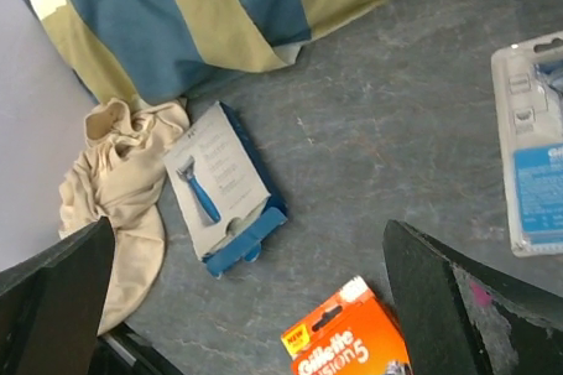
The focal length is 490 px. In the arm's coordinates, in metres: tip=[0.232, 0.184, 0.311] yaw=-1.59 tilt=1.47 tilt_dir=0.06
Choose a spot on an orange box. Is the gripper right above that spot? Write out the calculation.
Orange box: at (350, 364)
Where the gripper would land: (504, 370)
Offset right in the image ≈ -0.112 m
Offset up in the image ≈ 0.015 m
Image right, in the arm's axes = (cos(yaw), sin(yaw)) = (cos(-1.59), sin(-1.59)) = (-0.019, -1.000)
Image up, in the arm's axes = (-sin(yaw), cos(yaw)) = (1.000, -0.019)
Move = offset right × image right + offset up × image up = -0.112 × (-0.019, -1.000) + 0.015 × (1.000, -0.019) = (0.017, 0.112) m
New position = tip + move = (0.232, 0.184) + (0.017, 0.112) = (0.249, 0.296) m
Distance to move = √(0.017² + 0.112²) = 0.113 m
Lined up (within 0.02 m)? 0.113 ≥ 0.02, so no
